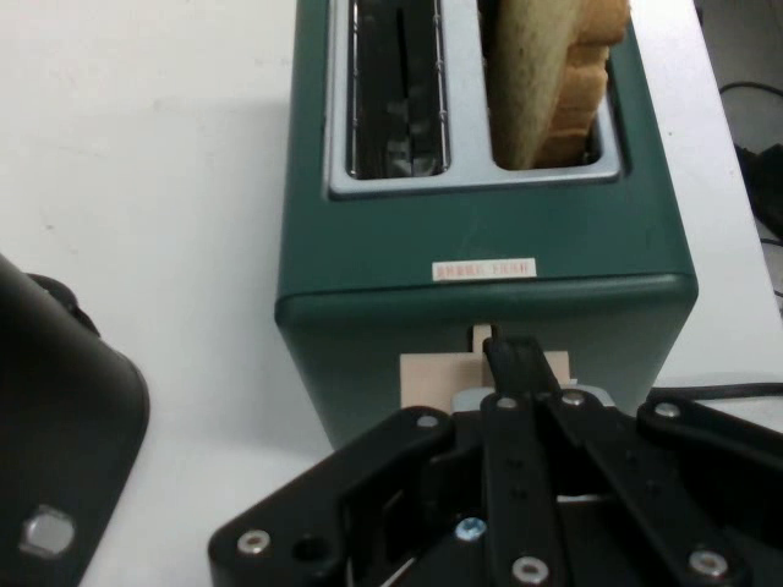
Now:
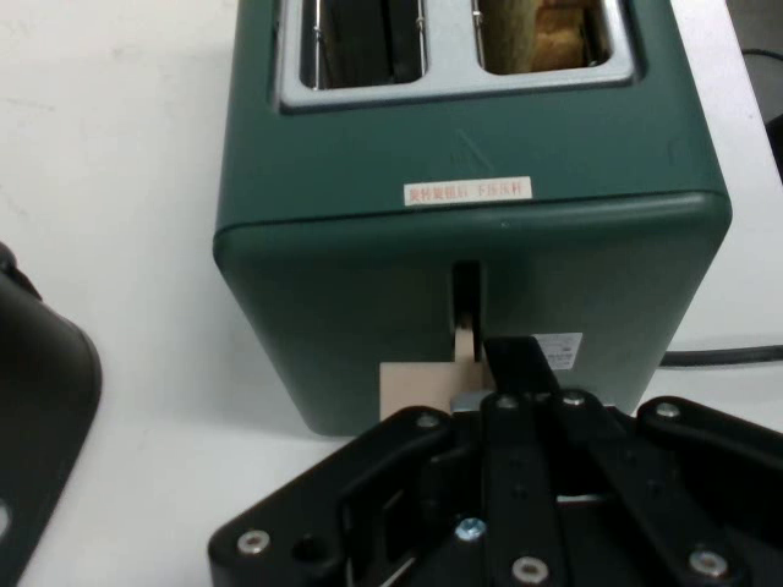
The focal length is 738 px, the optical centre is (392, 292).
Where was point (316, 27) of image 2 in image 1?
[354, 121]
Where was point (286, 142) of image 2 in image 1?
[334, 224]
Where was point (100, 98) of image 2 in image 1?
[144, 147]
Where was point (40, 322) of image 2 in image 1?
[105, 358]
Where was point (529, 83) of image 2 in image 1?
[533, 177]
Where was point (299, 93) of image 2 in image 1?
[345, 182]
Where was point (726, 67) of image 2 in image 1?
[710, 129]
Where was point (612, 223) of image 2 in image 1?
[601, 298]
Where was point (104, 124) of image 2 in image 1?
[148, 171]
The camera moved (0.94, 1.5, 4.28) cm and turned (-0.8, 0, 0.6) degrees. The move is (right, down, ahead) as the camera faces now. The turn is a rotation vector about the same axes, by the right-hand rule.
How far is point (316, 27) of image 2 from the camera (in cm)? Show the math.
Same point in image 1: (354, 121)
Lens distortion: small
Corrected for the turn = (354, 121) rotated by (0.8, 0, -0.6) degrees = (352, 111)
Disparity in y = 111 − 27 = 84 px
Pixels from centre = 111 − 292 = -181 px
Depth = (focal length × move down − pixels from centre × move ahead) ÷ disparity = (738 × 1.5 − (-181) × 4.28) ÷ 84 = (1107 − (-774.68)) ÷ 84 = 1881.68 ÷ 84 = 22.4 cm
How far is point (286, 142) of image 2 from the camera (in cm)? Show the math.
Same point in image 1: (334, 224)
Lens distortion: small
Corrected for the turn = (334, 224) rotated by (0.8, 0, -0.6) degrees = (333, 214)
Disparity in y = 214 − 142 = 72 px
Pixels from centre = 214 − 292 = -78 px
Depth = (focal length × move down − pixels from centre × move ahead) ÷ disparity = (738 × 1.5 − (-78) × 4.28) ÷ 72 = (1107 − (-333.84)) ÷ 72 = 1440.84 ÷ 72 = 20.0 cm
